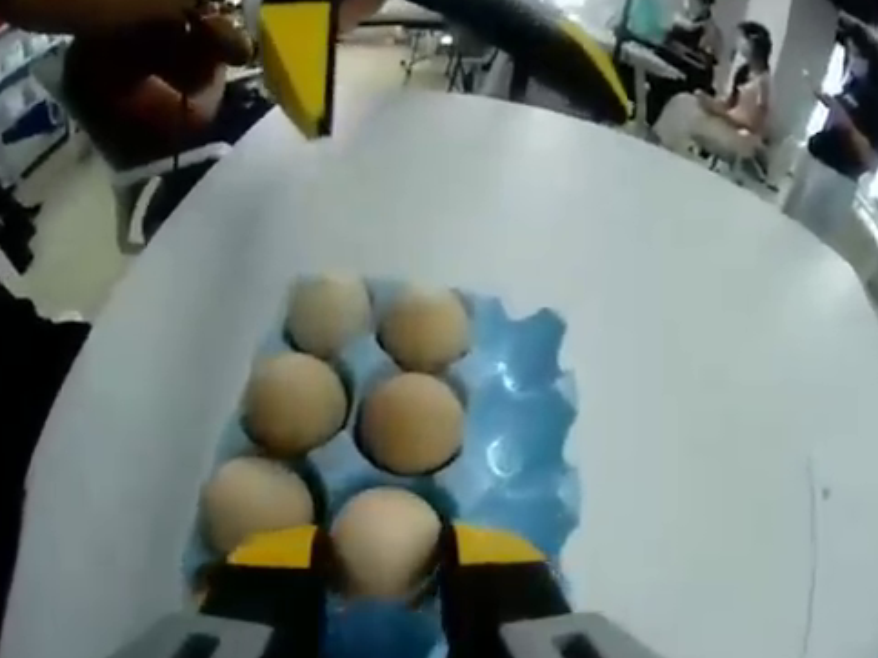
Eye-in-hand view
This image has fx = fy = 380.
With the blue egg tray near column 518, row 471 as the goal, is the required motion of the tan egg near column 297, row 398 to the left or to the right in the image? right
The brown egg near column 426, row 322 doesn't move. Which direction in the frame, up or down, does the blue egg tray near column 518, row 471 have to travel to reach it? up
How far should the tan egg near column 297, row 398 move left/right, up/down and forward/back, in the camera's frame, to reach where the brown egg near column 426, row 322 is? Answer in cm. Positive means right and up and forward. (4.8, 2.9, 2.2)
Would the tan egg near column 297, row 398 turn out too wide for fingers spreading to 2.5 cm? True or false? True.
